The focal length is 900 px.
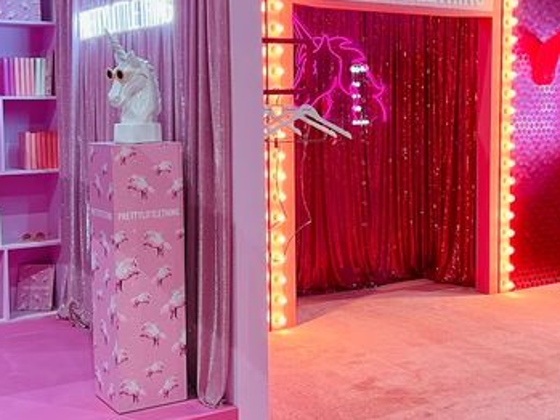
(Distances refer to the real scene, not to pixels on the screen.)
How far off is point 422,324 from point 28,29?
11.0 ft

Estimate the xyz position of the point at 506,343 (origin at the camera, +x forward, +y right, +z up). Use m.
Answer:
(5.64, 1.43, -0.84)

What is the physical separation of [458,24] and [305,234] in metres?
2.11

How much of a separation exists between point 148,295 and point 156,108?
2.79 ft

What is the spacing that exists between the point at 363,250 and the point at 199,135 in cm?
354

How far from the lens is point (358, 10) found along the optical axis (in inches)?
255

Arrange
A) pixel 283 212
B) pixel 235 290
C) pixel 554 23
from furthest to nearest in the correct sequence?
pixel 554 23 > pixel 283 212 > pixel 235 290

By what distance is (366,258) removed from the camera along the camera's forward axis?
292 inches

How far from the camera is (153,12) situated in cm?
446

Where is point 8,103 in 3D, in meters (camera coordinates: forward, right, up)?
(6.03, -1.79, 0.71)

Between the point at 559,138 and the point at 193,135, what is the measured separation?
4158mm

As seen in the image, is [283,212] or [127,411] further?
[283,212]

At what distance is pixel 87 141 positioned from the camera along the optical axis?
17.6ft

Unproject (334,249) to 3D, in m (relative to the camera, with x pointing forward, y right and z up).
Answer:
(7.23, 0.44, -0.31)

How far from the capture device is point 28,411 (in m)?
4.06

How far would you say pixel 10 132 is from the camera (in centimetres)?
606

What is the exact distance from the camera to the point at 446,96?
24.3ft

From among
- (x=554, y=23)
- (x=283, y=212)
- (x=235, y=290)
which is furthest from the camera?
(x=554, y=23)

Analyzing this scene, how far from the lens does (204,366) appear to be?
13.5ft

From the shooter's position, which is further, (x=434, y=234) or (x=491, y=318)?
(x=434, y=234)

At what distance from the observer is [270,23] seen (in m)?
5.92

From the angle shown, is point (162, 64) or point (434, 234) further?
point (434, 234)

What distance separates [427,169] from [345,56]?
1.32 metres
